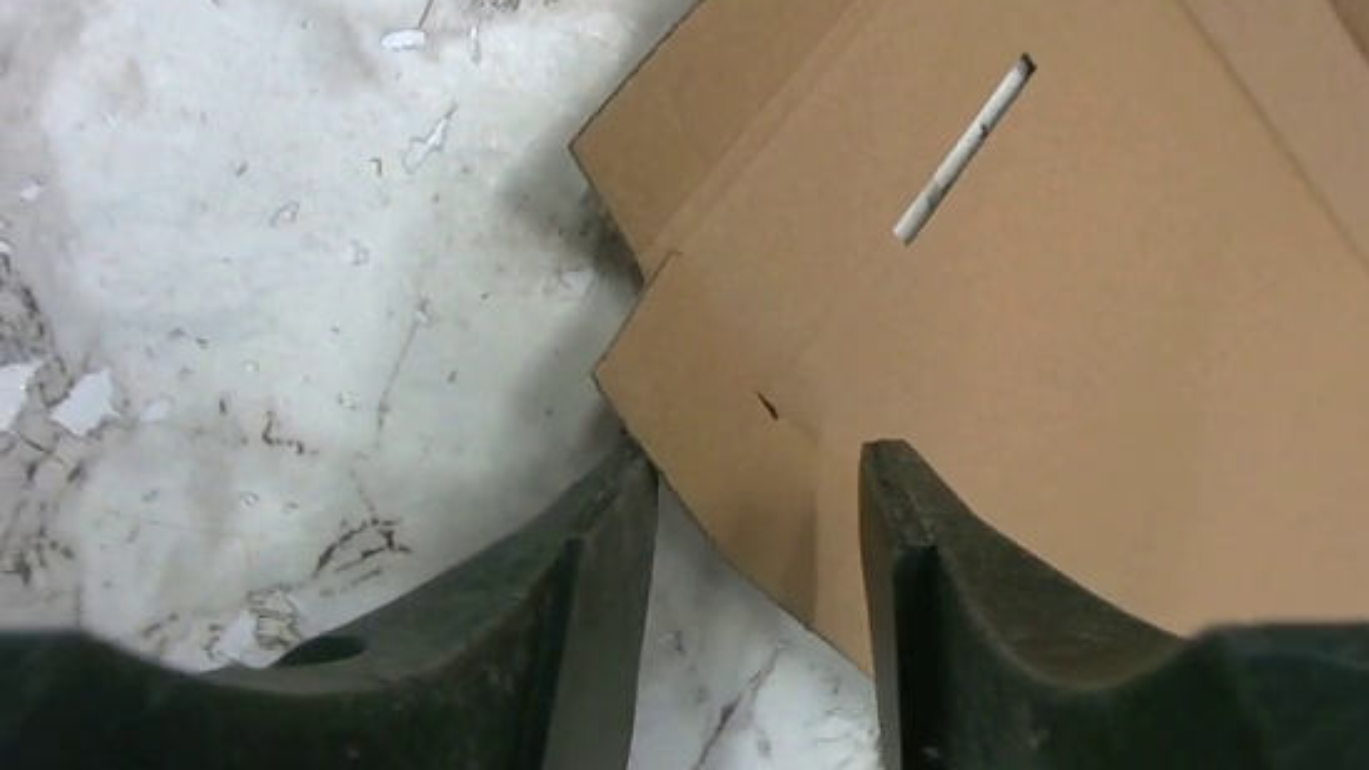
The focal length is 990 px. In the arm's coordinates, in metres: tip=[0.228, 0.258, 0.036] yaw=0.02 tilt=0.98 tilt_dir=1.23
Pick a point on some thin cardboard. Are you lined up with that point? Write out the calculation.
Thin cardboard: at (1233, 332)
Spot straight below the gripper: (717, 447)
Offset right in the image ≈ 0.130 m
Offset up in the image ≈ 0.018 m
Image right, in the arm's axes = (cos(yaw), sin(yaw)) = (cos(0.02), sin(0.02)) = (1.000, 0.020)
Image up, in the arm's axes = (-sin(yaw), cos(yaw)) = (-0.020, 1.000)
Move = offset right × image right + offset up × image up = 0.130 × (1.000, 0.020) + 0.018 × (-0.020, 1.000) = (0.130, 0.021) m
New position = tip + move = (0.228, 0.258) + (0.130, 0.021) = (0.358, 0.279) m
Distance to move = √(0.130² + 0.021²) = 0.132 m
Lined up (within 0.02 m)? 0.132 ≥ 0.02, so no
